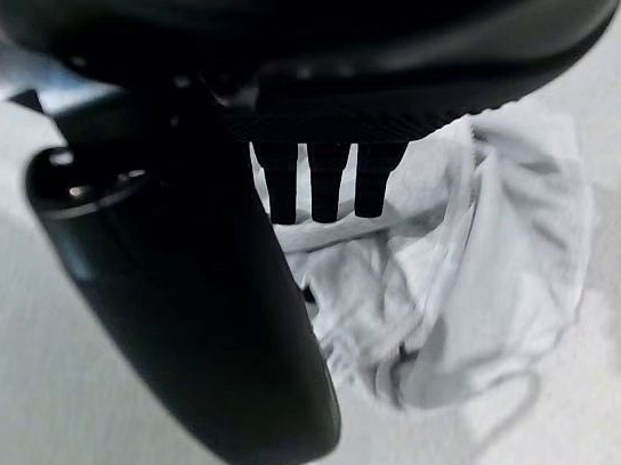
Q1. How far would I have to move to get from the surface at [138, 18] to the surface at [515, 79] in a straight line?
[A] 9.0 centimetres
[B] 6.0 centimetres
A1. [B] 6.0 centimetres

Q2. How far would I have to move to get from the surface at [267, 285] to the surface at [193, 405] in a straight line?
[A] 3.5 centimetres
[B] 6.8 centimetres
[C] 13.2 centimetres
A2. [A] 3.5 centimetres

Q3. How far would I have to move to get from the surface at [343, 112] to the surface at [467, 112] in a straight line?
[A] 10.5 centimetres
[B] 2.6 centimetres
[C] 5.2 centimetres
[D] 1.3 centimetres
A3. [B] 2.6 centimetres

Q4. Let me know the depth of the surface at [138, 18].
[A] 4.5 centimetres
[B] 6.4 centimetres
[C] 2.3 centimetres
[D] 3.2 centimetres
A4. [A] 4.5 centimetres

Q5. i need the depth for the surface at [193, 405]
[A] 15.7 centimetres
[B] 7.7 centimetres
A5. [B] 7.7 centimetres

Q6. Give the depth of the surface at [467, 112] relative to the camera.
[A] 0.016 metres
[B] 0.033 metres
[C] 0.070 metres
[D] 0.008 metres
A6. [C] 0.070 metres

